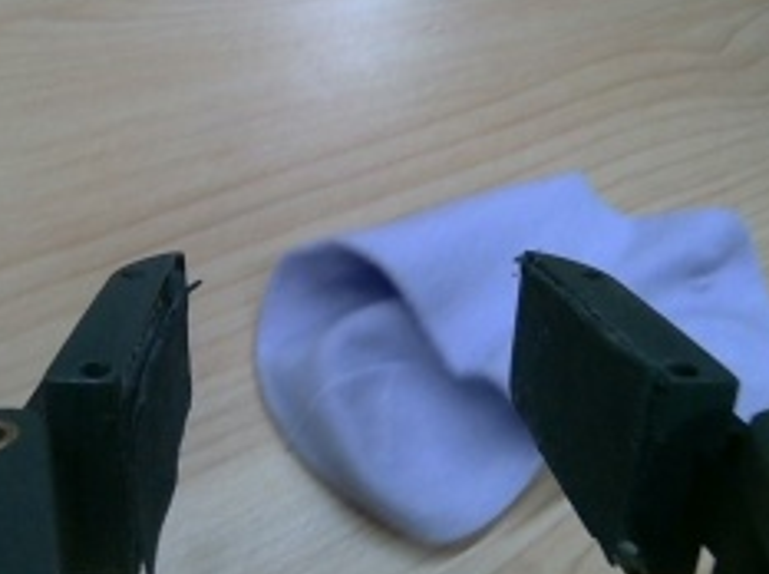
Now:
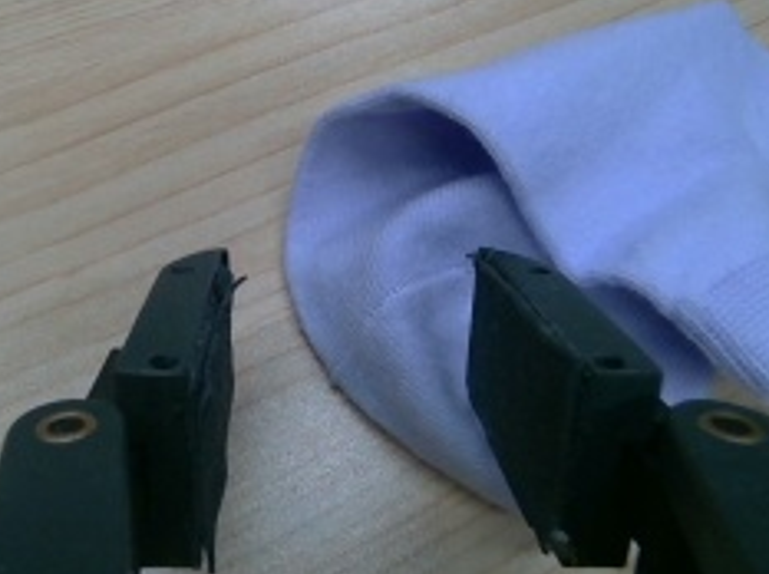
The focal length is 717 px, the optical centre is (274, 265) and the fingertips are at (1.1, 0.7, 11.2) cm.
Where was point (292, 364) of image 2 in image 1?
[254, 431]
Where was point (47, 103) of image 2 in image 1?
[82, 234]
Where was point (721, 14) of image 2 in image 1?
[572, 183]
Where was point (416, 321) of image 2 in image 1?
[347, 400]
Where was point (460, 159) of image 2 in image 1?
[376, 289]
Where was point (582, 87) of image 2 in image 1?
[467, 237]
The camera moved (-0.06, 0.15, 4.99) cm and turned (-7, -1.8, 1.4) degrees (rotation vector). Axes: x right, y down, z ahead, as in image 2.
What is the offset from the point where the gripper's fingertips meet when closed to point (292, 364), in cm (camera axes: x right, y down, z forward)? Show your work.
In image 1: (254, 431)
Lens distortion: small
Corrected for the turn = (254, 431) rotated by (7, 1.8, -1.4) degrees = (280, 341)
Shift in y = 341 - 364 = -23 px
Pixels from centre = 341 - 265 = 76 px
Depth = (focal length · move down - pixels from centre · move ahead) / shift = (717 · 0.15 - 76 · 4.99) / (-23) = (107.55 - 379.24) / (-23) = -271.69 / (-23) = 11.8 cm
Right of the camera = (x - centre x) · depth / focal length = (292 - 274) · 11.8 / 717 = 0.3 cm
Down from the camera = (y - centre y) · depth / focal length = (364 - 265) · 11.8 / 717 = 1.6 cm
Offset = (right, down, depth) - fingertips = (0.3, 1.6, 11.8) - (1.1, 0.7, 11.2) = (-0.8, 0.9, 0.6) cm
Between the fingers? maybe
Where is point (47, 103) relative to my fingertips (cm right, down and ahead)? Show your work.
In image 1: (82, 234)
Lens distortion: small
Corrected for the turn = (82, 234) rotated by (7, 1.8, -1.4) degrees = (102, 150)
Shift in x = 102 - 47 = 55 px
Pixels from centre = 102 - 274 = -172 px
Depth = (focal length · move right - pixels from centre · move ahead) / shift = (717 · (-0.06) - (-172) · 4.99) / 55 = (-43.02 - (-858.28)) / 55 = 815.26 / 55 = 14.8 cm
Right of the camera = (x - centre x) · depth / focal length = (47 - 274) · 14.8 / 717 = -4.7 cm
Down from the camera = (y - centre y) · depth / focal length = (103 - 265) · 14.8 / 717 = -3.3 cm
Offset = (right, down, depth) - fingertips = (-4.7, -3.3, 14.8) - (1.1, 0.7, 11.2) = (-5.8, -4.0, 3.6) cm
Between the fingers? no
